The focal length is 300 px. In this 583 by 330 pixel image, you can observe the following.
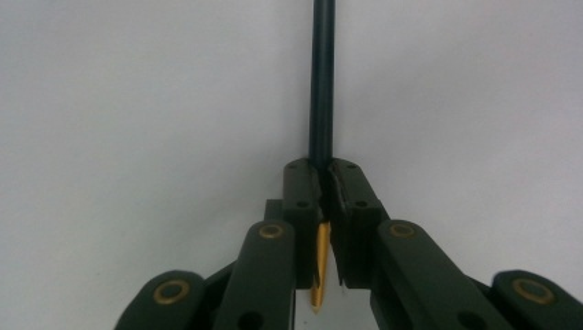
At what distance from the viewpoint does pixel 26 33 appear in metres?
0.10

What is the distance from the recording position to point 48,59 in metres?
0.10

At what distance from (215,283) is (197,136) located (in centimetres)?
6.0

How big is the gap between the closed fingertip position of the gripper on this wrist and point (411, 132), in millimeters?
42

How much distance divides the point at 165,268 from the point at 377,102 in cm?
10.3

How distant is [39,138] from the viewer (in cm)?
10.3

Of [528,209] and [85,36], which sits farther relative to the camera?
[528,209]

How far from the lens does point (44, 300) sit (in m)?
0.11

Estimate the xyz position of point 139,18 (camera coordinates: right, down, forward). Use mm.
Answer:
(-52, -50, 100)

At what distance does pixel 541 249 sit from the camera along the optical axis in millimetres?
130

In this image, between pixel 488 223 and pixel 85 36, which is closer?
pixel 85 36

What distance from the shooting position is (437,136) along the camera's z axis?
0.384ft

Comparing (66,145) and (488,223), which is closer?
(66,145)

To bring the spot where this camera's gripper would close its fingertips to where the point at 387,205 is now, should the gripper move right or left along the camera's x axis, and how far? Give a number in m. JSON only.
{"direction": "right", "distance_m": 0.028}

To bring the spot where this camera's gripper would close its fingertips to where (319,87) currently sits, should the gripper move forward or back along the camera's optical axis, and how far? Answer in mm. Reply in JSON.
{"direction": "back", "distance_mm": 23}

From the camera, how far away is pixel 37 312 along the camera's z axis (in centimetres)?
11.2

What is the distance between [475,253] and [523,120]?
59 millimetres

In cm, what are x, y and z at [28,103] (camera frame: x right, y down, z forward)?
(-9.0, -2.1, 10.1)

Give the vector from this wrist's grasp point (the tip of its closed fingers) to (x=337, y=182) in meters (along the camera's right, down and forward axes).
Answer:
(0.003, -0.003, -0.029)

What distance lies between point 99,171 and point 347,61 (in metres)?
0.10

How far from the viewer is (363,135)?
4.49 inches

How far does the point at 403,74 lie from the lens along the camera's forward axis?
11.2 centimetres

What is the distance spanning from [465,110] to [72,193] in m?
0.15

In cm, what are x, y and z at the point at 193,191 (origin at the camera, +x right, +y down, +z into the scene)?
(-3.7, 1.0, 11.1)
